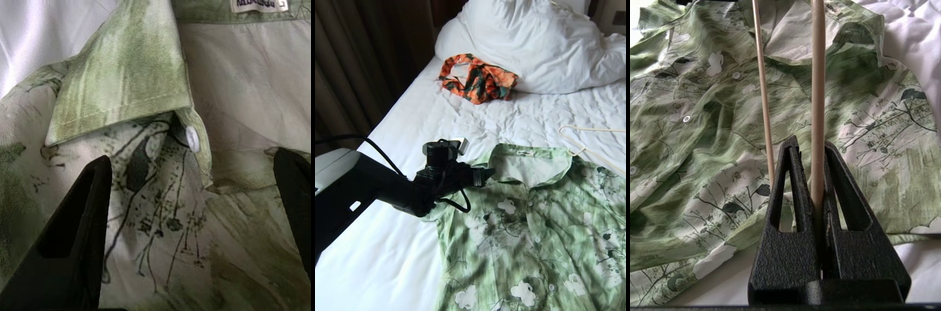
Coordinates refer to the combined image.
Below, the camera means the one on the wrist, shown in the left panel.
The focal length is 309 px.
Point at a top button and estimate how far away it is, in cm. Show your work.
Position in the image: (192, 139)
Opposite edges: (189, 125), (195, 153)
Apparent span = √((195 − 189)² + (153 − 125)²) = 29 px
Physical span ≈ 1.3 cm
Distance from the camera = focal length × physical span / apparent span = 309 × 1.3 / 29 = 13.9 cm
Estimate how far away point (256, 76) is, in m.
0.21
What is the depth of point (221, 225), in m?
0.17
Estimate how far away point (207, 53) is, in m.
0.20
